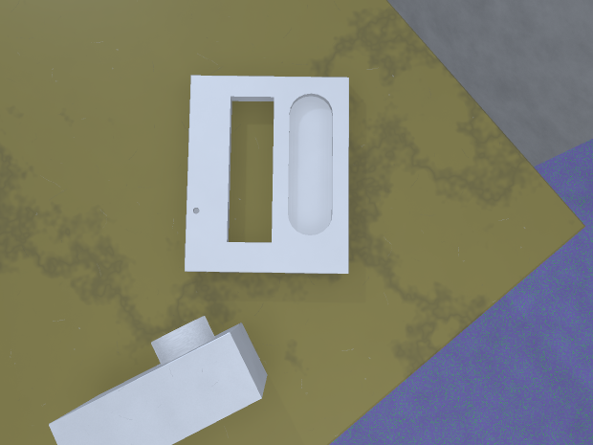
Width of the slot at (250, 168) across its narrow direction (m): 0.038 m
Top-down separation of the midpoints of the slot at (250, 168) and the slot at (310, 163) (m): 0.052 m
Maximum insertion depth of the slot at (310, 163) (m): 0.007 m
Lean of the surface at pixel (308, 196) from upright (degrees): 90 deg
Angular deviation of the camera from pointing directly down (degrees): 7 deg
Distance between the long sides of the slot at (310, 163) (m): 0.038 m
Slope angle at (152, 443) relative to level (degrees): 0 deg
